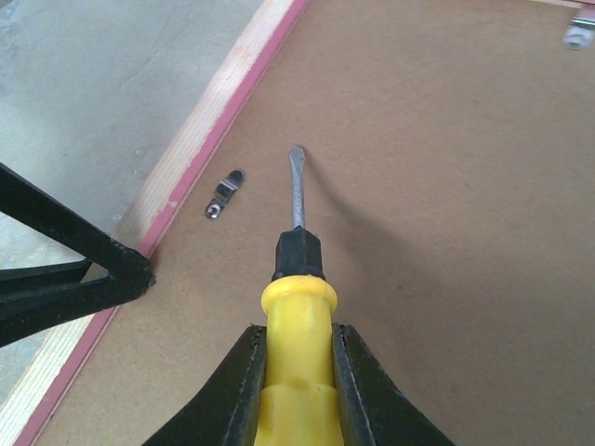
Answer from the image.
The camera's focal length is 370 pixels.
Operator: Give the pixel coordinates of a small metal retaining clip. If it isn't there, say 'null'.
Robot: [225, 193]
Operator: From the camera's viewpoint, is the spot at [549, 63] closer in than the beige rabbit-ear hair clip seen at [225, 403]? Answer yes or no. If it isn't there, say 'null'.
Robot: null
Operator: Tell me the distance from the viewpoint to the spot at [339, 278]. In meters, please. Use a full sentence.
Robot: The spot at [339, 278] lies at roughly 0.126 meters from the camera.
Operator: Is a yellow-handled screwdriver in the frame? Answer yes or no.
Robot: Yes.
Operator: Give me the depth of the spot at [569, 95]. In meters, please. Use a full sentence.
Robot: The distance between the lens and the spot at [569, 95] is 0.127 meters.
